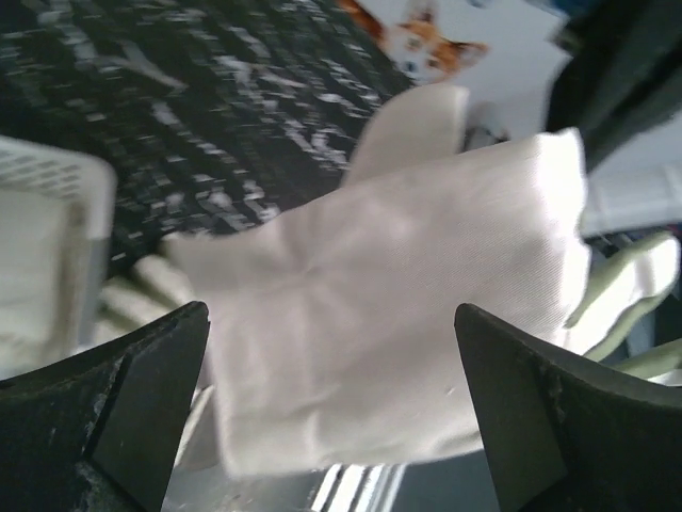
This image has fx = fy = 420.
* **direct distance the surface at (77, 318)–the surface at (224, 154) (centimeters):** 24
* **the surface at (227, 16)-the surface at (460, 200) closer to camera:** surface at (460, 200)
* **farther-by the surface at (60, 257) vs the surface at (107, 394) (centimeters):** 25
